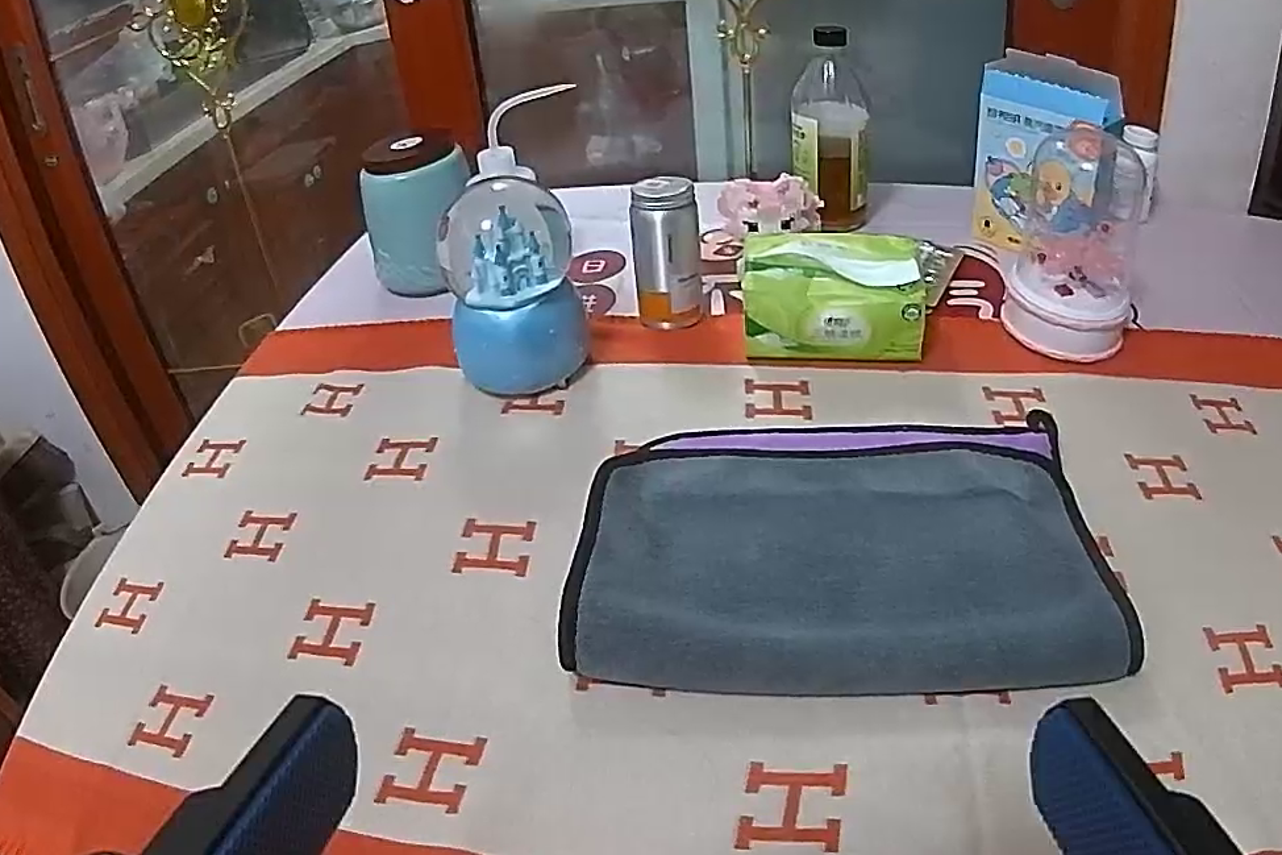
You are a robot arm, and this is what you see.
Need to know the nearer one: the bottle at (829, 131) or the towel at (849, 565). Format: JSON
Answer:
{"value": "towel"}
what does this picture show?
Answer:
a folded grey cloth lies on a table covered with an h-patterned cloth, with assorted bottles, containers and ornaments behind it and two gripper fingers at the bottom edge.
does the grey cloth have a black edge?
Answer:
yes, it has a black trim around it.
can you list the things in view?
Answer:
a folded grey cloth, a blue snow globe, a teal jar, a silver can, a green tissue pack, a pink figure, a clear dome ornament, a few bottles, a blue and yellow box and two gripper fingers.
Judging by the image, how wide do you think the green tissue pack at (836, 295) is? Give it in cm. Round it. Format: JSON
Answer:
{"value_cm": 13}
